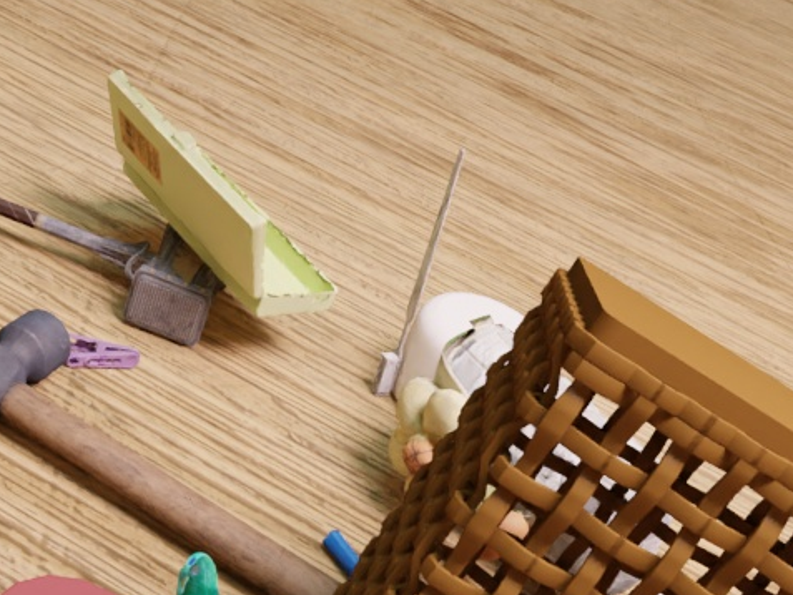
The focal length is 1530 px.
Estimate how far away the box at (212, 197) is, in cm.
102.8
